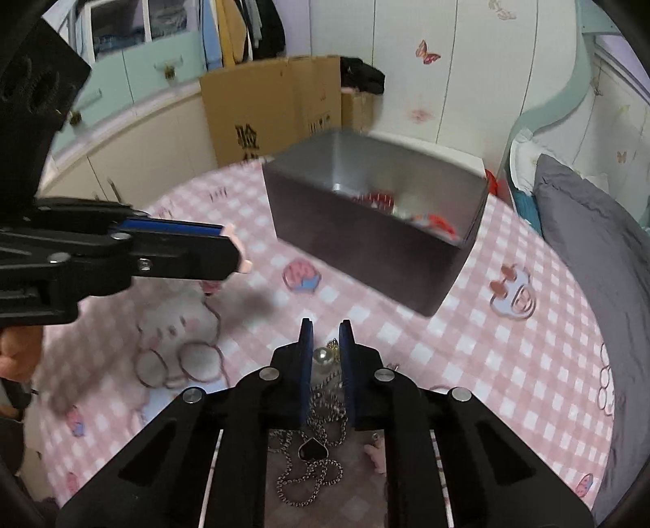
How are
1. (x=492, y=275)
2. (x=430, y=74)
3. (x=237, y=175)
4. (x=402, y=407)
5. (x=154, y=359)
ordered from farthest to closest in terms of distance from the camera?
(x=430, y=74)
(x=237, y=175)
(x=492, y=275)
(x=154, y=359)
(x=402, y=407)

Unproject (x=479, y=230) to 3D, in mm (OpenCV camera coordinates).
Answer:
(149, -32, 206)

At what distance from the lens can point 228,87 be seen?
0.649m

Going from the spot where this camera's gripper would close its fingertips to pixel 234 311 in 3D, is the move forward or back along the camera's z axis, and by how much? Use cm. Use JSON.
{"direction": "forward", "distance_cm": 3.2}

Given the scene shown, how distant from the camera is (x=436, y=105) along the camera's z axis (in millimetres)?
979

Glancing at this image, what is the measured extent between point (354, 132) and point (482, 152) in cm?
123.8

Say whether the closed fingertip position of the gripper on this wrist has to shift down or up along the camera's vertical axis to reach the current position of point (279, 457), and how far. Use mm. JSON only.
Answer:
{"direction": "down", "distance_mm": 63}

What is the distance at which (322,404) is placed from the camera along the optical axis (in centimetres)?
12.1

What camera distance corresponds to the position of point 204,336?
0.148 metres

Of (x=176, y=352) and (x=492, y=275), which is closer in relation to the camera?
(x=176, y=352)

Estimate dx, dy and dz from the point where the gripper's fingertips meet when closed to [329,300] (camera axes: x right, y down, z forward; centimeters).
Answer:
(0.3, -1.3, 3.6)

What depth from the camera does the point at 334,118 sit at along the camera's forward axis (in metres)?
0.860

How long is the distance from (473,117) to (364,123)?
565 mm

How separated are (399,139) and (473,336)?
1254mm

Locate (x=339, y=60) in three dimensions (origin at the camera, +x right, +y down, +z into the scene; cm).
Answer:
(5.9, -77.1, 71.9)

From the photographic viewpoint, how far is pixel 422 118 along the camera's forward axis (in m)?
1.066

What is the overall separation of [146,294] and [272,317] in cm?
11.5

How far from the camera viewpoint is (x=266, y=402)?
0.066 metres

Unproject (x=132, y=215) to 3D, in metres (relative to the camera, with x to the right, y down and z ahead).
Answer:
(-0.091, -0.023, 0.093)

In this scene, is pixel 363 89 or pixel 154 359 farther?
pixel 363 89

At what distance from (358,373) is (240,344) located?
0.091 meters

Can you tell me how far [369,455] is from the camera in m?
0.100

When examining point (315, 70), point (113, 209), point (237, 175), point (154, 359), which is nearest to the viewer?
point (113, 209)

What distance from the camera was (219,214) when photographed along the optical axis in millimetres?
231

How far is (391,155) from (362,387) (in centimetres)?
18.1

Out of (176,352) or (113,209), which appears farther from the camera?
(176,352)

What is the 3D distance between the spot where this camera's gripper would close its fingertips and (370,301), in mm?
47
